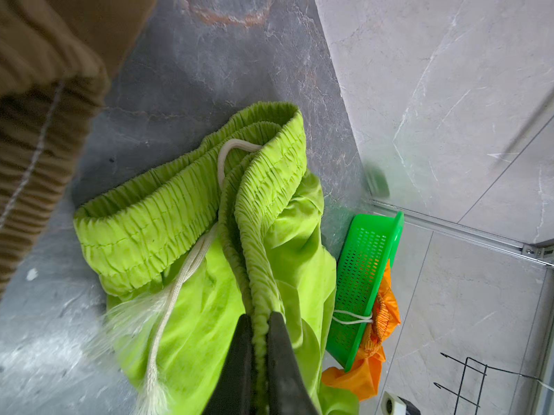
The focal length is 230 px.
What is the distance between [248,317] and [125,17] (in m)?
0.119

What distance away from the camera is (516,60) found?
0.237 m

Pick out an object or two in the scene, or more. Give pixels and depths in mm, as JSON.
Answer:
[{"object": "loose drawstring", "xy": [181, 273], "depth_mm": 147}]

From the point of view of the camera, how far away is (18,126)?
0.224 feet

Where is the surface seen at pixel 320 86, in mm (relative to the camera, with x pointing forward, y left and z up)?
(272, -50, 133)

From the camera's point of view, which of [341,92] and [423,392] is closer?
[341,92]

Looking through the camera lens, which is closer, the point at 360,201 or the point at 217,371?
the point at 217,371

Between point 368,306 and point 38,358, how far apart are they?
20.14 inches

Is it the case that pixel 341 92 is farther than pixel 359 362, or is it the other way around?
pixel 359 362

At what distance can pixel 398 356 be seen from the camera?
0.757 meters

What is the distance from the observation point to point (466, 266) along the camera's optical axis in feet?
2.419

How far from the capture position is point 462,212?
64.3 centimetres

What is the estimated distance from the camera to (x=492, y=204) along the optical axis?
1.754 ft

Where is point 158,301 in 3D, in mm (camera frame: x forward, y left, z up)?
(143, 75, -55)

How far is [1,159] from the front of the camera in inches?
2.72

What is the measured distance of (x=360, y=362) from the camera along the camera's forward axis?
1.662ft

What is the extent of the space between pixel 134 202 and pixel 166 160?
3.1cm

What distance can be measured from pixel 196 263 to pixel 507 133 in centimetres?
42.0
